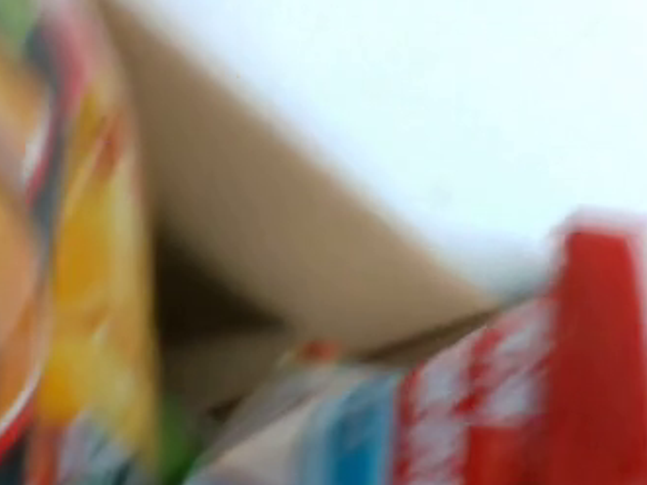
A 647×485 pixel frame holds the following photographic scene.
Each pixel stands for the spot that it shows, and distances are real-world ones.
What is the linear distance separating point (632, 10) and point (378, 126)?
88 millimetres

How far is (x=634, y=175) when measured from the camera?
0.421m

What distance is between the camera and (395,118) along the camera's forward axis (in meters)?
0.396

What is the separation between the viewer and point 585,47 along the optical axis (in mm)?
381

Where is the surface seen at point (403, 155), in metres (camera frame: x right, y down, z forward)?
(0.027, -0.030, 0.405)

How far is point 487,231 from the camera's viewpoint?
0.434 meters

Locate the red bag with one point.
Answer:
(595, 476)

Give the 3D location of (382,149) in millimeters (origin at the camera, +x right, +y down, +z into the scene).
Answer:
(20, -32, 405)

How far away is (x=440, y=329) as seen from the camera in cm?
38.7

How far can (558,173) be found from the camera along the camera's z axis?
41.7cm

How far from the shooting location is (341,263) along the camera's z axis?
1.183ft

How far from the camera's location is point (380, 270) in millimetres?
363
